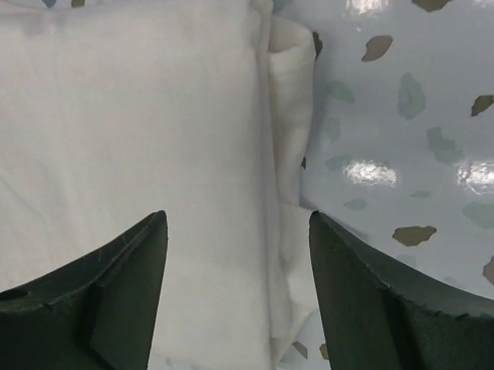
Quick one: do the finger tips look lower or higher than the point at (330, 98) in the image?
lower
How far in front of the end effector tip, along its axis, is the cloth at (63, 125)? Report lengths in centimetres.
7.5 cm
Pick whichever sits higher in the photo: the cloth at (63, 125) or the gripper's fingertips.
the cloth at (63, 125)
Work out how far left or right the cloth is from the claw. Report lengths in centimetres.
left by 9.5 cm
